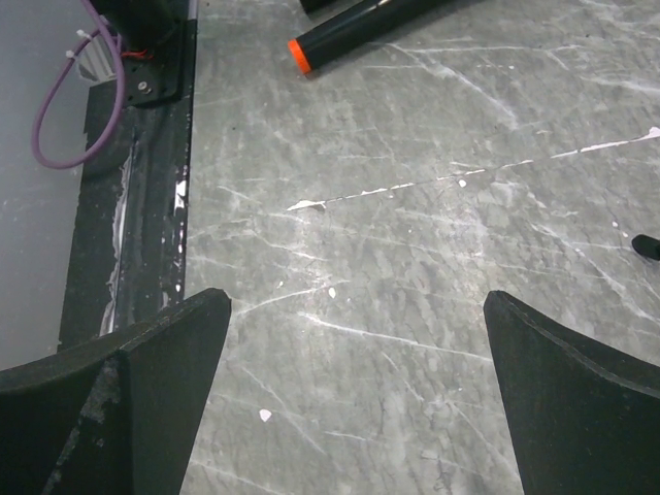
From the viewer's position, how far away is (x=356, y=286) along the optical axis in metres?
0.36

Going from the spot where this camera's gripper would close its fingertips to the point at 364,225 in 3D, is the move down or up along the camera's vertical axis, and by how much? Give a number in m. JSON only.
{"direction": "up", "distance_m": 0.037}

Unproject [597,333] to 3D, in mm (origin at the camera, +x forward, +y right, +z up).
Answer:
(301, 190, -61)

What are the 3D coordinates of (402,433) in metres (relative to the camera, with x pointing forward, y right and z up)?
(0.315, 0.052, -0.133)

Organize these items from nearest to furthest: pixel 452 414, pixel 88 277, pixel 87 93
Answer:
pixel 452 414
pixel 88 277
pixel 87 93

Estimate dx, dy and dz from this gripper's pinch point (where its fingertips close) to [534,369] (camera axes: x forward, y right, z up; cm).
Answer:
(-4.8, 4.0, -1.1)

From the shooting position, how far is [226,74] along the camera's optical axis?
1.609 feet

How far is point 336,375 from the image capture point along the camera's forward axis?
1.124ft

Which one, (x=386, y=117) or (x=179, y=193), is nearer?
(x=386, y=117)

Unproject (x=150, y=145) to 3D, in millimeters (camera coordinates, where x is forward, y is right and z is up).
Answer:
(479, -185, 105)

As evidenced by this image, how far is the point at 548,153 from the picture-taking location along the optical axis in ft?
1.18

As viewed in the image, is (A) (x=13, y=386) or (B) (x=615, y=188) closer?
(A) (x=13, y=386)

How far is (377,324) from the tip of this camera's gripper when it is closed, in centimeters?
20.6

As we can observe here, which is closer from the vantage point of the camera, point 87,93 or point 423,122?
point 423,122

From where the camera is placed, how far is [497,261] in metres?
0.34

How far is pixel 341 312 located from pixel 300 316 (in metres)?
0.04

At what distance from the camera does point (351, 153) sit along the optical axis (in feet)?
1.35

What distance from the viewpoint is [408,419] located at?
317 mm

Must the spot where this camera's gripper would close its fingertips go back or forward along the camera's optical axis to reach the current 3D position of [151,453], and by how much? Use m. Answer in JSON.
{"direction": "back", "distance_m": 0.045}

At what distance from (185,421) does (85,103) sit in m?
0.51

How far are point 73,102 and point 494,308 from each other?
1.816ft

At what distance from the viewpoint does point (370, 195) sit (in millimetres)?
390

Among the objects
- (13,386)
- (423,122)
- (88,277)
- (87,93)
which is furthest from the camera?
(87,93)

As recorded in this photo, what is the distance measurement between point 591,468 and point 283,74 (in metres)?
0.46

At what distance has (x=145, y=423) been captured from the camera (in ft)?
0.33

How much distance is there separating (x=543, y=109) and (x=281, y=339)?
11.73 inches

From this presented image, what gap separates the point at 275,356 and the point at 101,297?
0.18 meters
